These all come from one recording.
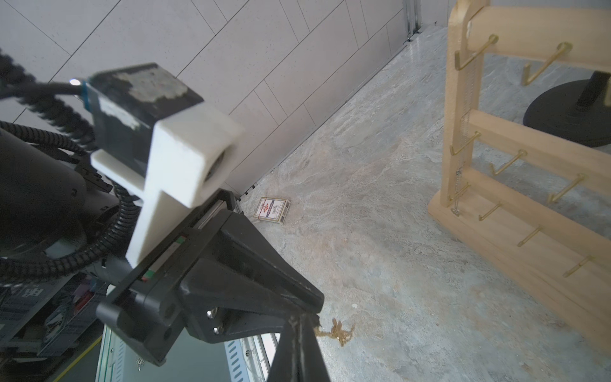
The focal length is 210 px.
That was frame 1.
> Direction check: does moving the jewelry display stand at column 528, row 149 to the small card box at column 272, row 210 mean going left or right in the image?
Left.
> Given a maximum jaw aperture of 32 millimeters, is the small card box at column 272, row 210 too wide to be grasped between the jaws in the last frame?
Yep.
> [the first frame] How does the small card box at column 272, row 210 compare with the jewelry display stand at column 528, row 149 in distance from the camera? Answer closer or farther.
Farther.
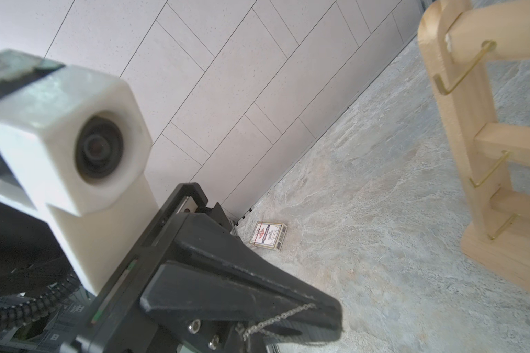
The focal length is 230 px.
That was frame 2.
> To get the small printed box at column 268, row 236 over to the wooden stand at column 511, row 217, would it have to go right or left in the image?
Right.
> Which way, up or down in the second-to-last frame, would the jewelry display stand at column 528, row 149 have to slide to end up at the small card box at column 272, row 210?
Down.
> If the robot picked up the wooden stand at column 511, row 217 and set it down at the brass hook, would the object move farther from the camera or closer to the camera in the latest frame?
Closer.
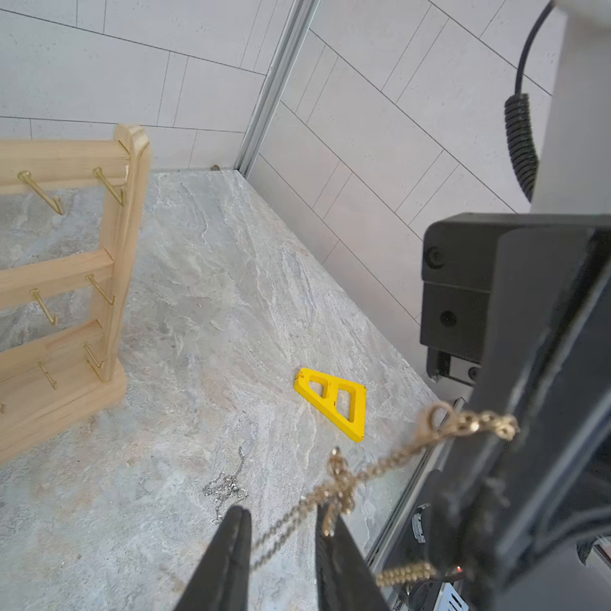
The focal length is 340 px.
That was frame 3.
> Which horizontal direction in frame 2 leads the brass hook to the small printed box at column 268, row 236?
Left.
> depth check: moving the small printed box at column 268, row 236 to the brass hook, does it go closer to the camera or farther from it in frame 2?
Closer.
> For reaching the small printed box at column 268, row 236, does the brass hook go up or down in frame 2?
Down.
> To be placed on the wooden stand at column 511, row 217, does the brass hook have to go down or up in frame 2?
Down.
